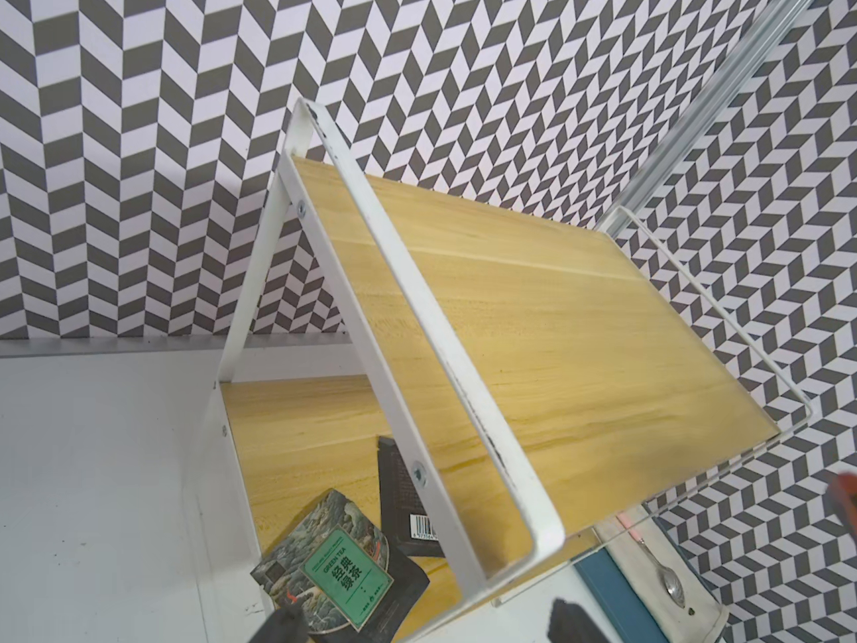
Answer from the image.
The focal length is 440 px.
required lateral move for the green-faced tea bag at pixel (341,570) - left
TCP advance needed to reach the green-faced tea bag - 122 mm
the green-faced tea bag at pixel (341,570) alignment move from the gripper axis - 33 mm left, 145 mm down
